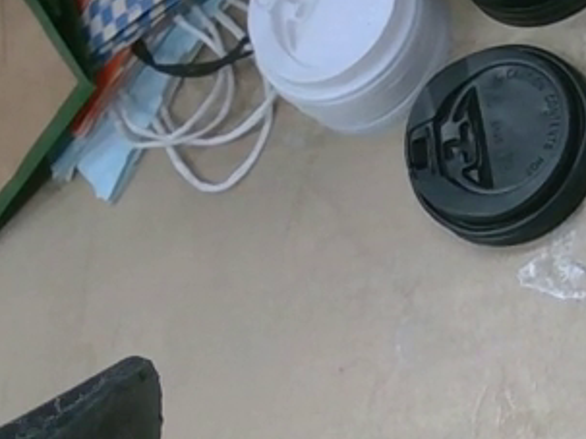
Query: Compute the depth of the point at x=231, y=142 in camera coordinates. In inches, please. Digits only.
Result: 19
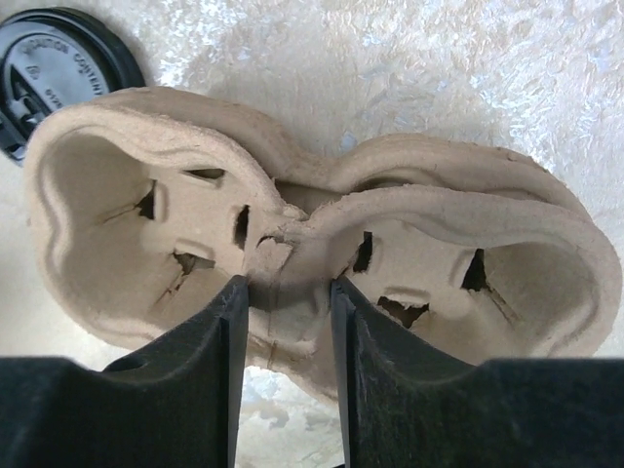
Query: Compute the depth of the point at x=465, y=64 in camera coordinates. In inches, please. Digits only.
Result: 8
